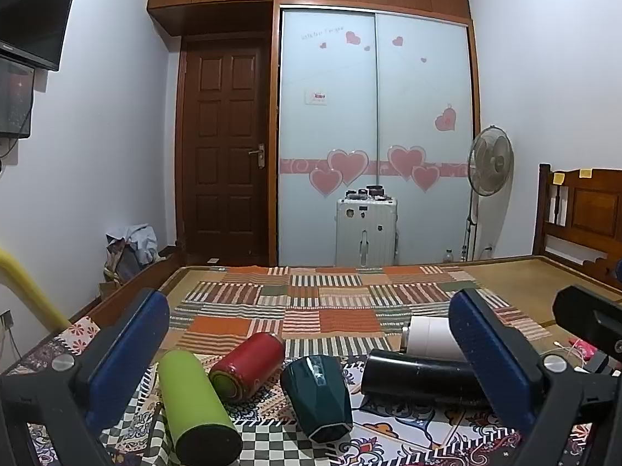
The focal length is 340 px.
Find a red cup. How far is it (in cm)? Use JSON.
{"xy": [248, 365], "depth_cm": 36.7}
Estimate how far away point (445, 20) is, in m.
2.227
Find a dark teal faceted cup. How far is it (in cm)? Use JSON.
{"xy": [318, 396], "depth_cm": 29.7}
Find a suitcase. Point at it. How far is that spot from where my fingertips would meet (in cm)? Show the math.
Where the fingertips would meet: at (309, 282), depth ≈ 13.1 cm
Suitcase: at (366, 230), depth ≈ 196.5 cm
Forward = object depth - fingertip depth = 196.5 - 13.1 = 183.4 cm
Right of the fingertips ≈ 33.0 cm
Down from the fingertips ≈ 17.4 cm
Straight-line distance = √(forward² + right² + down²) = √(183.4² + 33.0² + 17.4²) = 187.2 cm
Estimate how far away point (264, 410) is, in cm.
34.3
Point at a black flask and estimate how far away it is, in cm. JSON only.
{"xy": [422, 379], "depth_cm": 32.5}
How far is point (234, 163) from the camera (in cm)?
287.1
